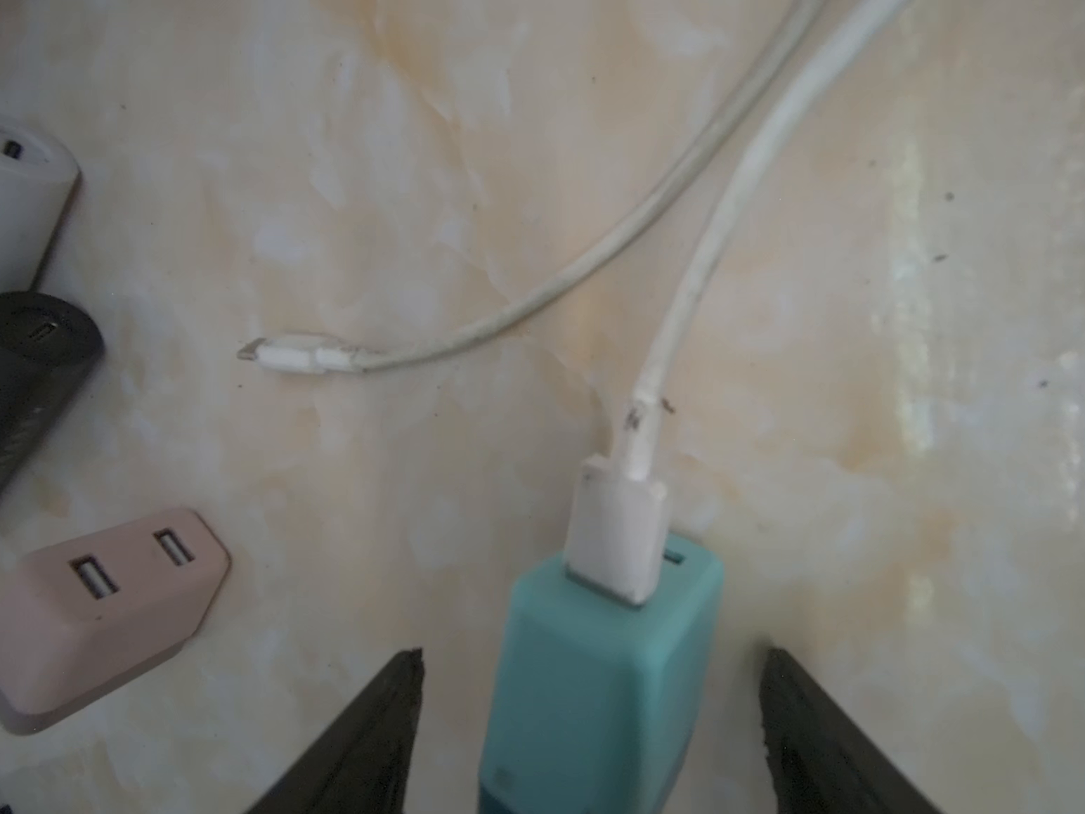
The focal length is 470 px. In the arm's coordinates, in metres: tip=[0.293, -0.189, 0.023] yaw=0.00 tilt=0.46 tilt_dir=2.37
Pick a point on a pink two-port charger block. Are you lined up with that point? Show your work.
Pink two-port charger block: pixel (101, 619)
Where the gripper would land: (616, 635)
Gap right in the image ≈ -0.129 m
Gap up in the image ≈ -0.003 m
Image right, in the arm's axes = (cos(yaw), sin(yaw)) = (cos(0.00), sin(0.00)) = (1.000, 0.000)
Image up, in the arm's axes = (-sin(yaw), cos(yaw)) = (0.000, 1.000)
Move = gap right · image right + gap up · image up = -0.129 · (1.000, 0.000) + (-0.003) · (0.000, 1.000) = (-0.129, -0.003) m
New position = tip + move = (0.293, -0.189) + (-0.129, -0.003) = (0.164, -0.192) m
Length of the move = √((-0.129)² + (-0.003)²) = 0.129 m
Lined up (within 0.02 m)? 0.129 ≥ 0.02, so no
